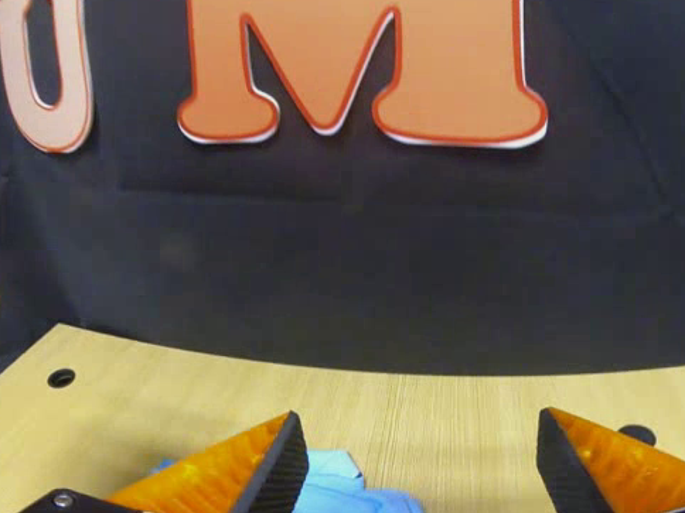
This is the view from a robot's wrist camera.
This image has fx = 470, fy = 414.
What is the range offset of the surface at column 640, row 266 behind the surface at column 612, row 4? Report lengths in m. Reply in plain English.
The surface at column 640, row 266 is farther by 0.148 m.
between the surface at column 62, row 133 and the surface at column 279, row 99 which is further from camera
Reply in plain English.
The surface at column 62, row 133 is further.
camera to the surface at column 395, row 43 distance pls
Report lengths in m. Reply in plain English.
Depth: 0.333 m.
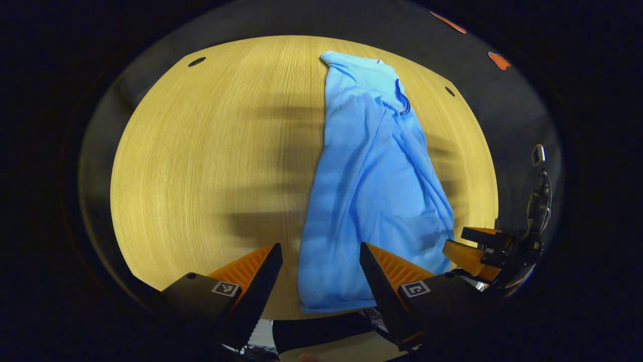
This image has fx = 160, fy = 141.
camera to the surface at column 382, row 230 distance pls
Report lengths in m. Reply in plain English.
Depth: 0.189 m.
